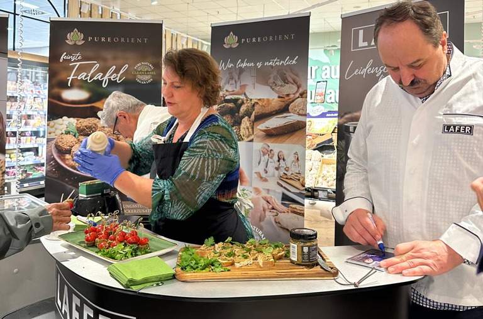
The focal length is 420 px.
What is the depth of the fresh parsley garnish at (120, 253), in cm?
191.3
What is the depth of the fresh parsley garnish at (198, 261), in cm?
170.1
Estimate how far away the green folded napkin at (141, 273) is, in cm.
163.8
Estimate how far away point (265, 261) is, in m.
1.708
